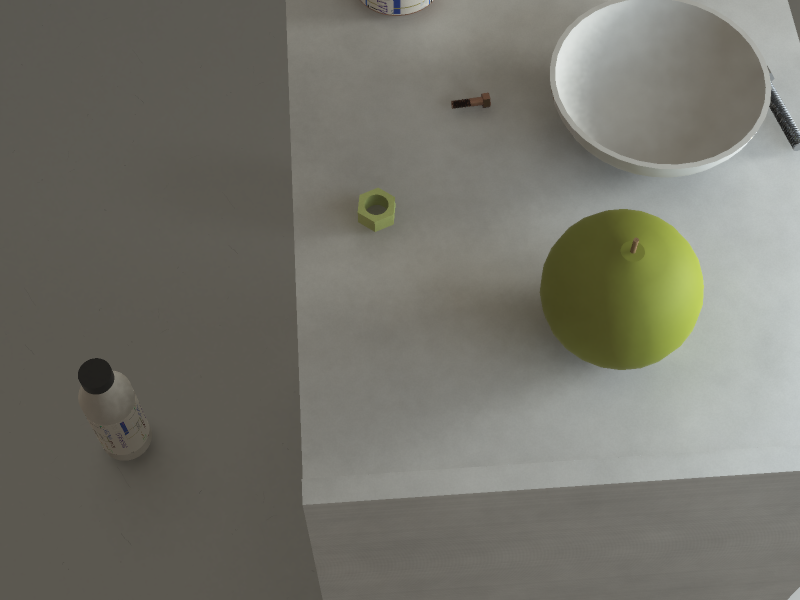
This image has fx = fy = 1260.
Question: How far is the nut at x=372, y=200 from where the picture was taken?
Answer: Around 26.9 inches.

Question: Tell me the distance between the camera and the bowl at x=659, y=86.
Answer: Depth: 28.4 inches.

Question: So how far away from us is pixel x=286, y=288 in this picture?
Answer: Close to 52.6 inches.

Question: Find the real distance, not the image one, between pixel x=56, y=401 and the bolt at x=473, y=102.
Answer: That's roughly 28.2 inches.

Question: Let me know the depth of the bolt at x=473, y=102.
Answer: It's roughly 28.1 inches from the lens.

